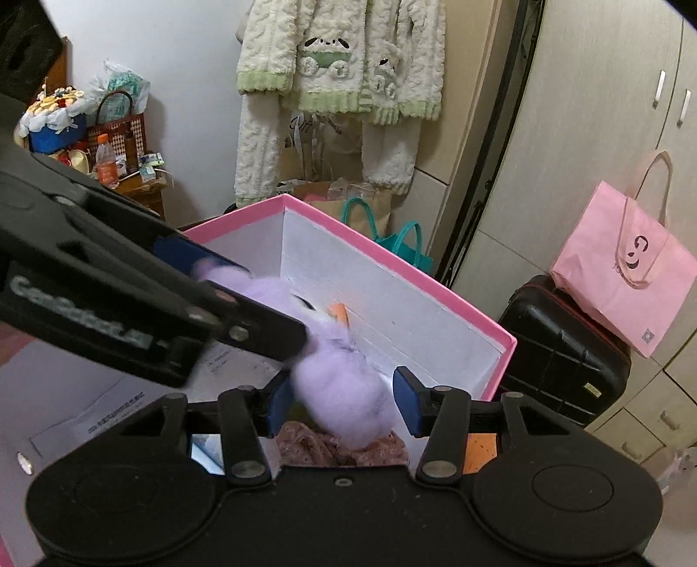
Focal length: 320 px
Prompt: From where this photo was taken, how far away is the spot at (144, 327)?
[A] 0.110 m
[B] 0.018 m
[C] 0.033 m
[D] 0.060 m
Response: D

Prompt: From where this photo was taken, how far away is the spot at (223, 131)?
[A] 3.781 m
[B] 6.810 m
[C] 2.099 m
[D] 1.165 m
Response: D

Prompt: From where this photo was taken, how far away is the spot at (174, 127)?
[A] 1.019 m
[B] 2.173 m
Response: A

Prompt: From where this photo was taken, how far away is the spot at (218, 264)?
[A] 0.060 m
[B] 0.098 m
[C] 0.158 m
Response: C

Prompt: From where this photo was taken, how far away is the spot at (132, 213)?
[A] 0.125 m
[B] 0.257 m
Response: A

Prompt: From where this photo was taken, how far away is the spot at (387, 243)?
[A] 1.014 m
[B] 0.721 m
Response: A

